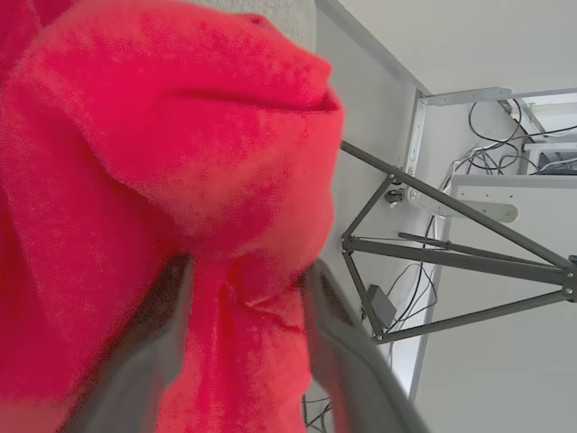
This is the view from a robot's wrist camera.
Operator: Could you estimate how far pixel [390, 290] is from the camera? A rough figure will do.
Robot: roughly 103 centimetres
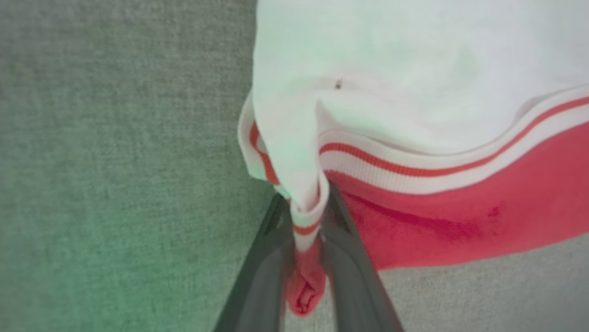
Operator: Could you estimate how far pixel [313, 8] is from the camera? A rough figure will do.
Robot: roughly 7 centimetres
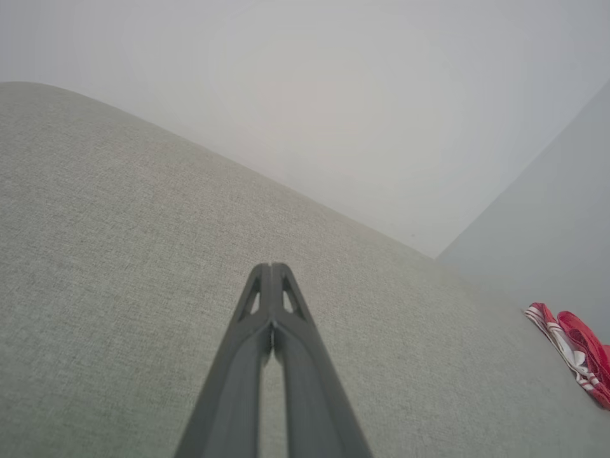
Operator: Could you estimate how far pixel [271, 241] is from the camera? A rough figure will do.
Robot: roughly 29 centimetres
